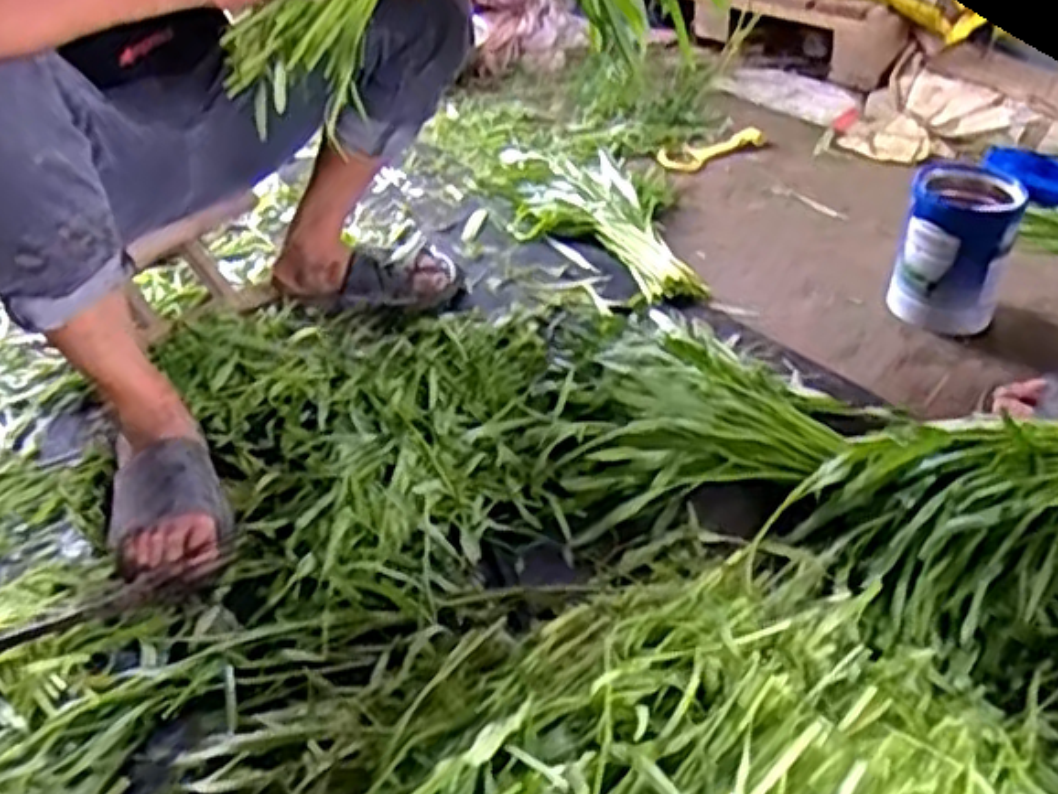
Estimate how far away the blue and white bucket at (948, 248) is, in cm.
130.6
